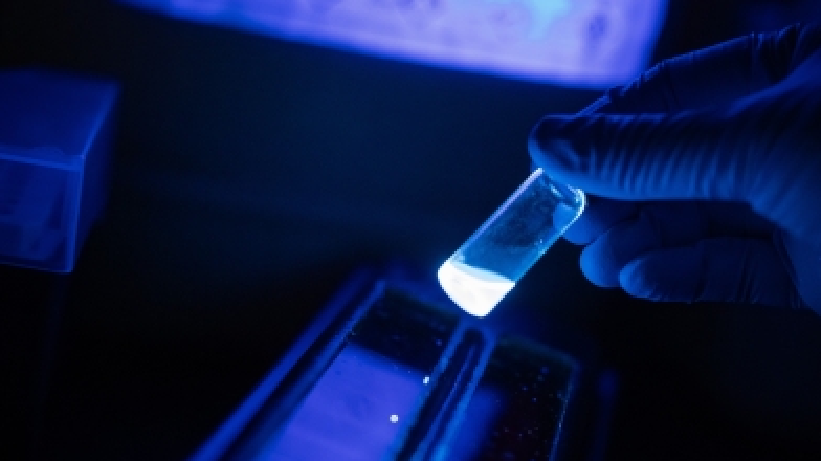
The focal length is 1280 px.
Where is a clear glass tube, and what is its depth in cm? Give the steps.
Location: (509, 244)
Opposite edges: (453, 300), (566, 187)
Span in the image = sqrt((566 - 453)**2 + (300 - 187)**2) = 160 px
Actual span ~ 4.3 cm
Distance from the camera = focal length * actual span / span in the image = 1280 * 4.3 / 160 = 34.4 cm
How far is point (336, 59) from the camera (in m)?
0.403
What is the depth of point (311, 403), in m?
0.325
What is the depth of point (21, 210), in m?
0.321
